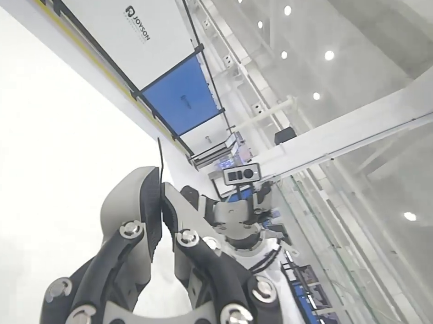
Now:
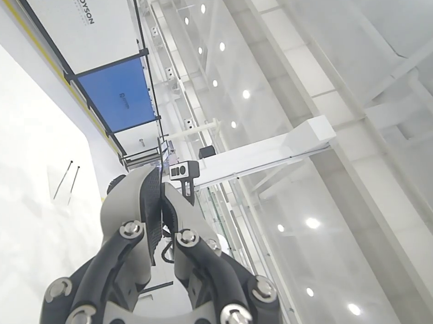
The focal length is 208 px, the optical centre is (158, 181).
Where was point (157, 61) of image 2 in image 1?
[212, 53]
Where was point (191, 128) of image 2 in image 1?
[261, 113]
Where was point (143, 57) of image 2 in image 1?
[199, 54]
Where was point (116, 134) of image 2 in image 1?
[182, 136]
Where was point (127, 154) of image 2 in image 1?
[195, 154]
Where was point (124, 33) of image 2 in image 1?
[178, 36]
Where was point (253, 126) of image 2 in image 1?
[347, 93]
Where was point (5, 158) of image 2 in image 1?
[106, 174]
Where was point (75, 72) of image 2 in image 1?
[139, 88]
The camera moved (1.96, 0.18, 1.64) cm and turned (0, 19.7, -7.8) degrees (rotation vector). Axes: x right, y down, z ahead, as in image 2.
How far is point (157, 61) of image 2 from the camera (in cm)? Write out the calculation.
Match in image 1: (212, 53)
Lens distortion: small
Corrected for the turn = (212, 53) rotated by (0, -19.7, 7.8) degrees = (156, 62)
Shift in x = 156 - 157 = -1 px, too small to triangulate
Depth by eye ≈ 491.6 cm
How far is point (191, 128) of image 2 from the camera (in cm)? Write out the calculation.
Match in image 1: (261, 113)
Lens distortion: small
Corrected for the turn = (261, 113) rotated by (0, -19.7, 7.8) degrees = (190, 129)
Shift in x = 190 - 191 = -1 px, too small to triangulate
Depth by eye ≈ 498.1 cm
